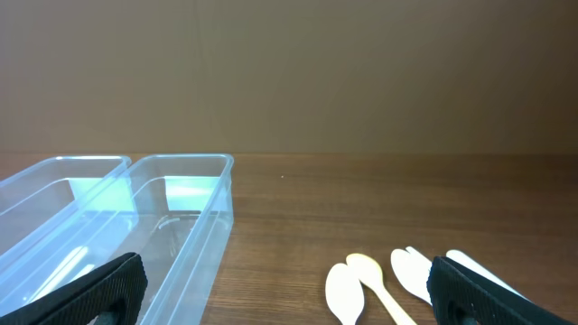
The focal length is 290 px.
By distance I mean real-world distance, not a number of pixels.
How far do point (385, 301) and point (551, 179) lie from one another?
418 millimetres

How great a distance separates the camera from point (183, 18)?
0.528 meters

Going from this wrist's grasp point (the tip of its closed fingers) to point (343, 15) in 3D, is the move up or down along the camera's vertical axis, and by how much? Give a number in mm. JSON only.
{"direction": "up", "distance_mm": 285}

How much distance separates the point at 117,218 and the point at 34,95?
1.529 ft

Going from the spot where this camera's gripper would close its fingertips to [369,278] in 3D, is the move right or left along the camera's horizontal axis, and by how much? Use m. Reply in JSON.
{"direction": "right", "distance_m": 0.089}

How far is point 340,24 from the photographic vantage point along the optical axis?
1.667 ft

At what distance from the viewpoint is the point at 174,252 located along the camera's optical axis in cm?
36.8

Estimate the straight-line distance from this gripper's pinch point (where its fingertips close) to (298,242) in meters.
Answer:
0.288

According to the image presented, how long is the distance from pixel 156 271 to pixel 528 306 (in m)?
0.359

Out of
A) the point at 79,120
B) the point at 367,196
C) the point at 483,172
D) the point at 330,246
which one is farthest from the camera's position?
the point at 79,120

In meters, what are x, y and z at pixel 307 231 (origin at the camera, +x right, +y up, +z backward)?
(0.029, -0.094, -0.394)

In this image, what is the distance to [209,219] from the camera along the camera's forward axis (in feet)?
0.997

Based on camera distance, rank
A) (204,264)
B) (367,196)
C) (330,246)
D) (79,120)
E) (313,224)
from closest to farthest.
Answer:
(204,264), (330,246), (313,224), (367,196), (79,120)

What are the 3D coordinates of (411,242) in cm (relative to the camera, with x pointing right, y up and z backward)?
(15.7, -10.2, -36.7)

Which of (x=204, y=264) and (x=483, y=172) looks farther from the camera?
(x=483, y=172)

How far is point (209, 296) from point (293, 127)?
380 mm

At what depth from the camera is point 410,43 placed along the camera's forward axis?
51.1cm

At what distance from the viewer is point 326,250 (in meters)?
0.359

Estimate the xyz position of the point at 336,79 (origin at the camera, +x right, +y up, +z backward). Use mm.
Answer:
(95, 154, -553)

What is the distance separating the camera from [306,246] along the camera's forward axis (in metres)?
0.369

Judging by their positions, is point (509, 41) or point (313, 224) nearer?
point (313, 224)

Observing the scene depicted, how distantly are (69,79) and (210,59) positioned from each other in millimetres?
315

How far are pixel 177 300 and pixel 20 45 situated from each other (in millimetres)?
670

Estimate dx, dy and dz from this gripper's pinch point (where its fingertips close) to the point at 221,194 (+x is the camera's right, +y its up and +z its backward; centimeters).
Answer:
(-7.5, -0.4, -24.7)

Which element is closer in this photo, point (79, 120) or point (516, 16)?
point (516, 16)

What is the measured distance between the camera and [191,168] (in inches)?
15.86

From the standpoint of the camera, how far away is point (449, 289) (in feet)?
0.273
